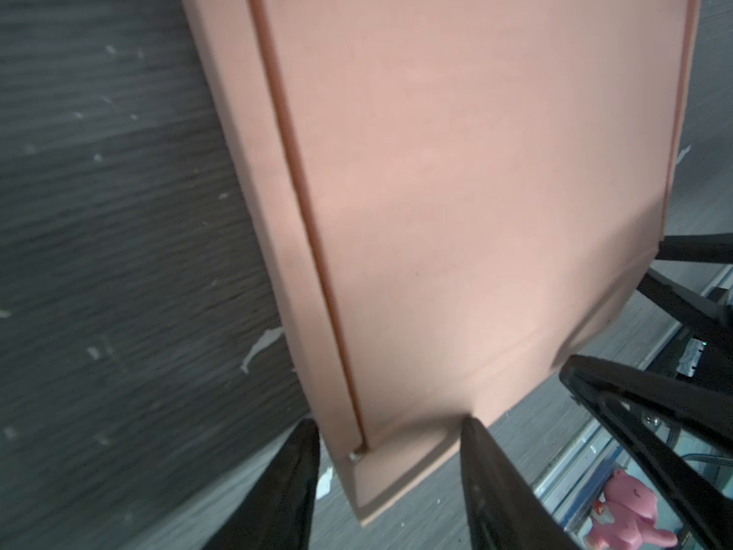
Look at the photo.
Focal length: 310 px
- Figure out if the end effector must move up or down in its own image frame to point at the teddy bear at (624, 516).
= down
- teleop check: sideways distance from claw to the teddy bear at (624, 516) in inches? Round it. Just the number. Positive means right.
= +7
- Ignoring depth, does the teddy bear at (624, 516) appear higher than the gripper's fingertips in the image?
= no
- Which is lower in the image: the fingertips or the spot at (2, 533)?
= the spot at (2, 533)
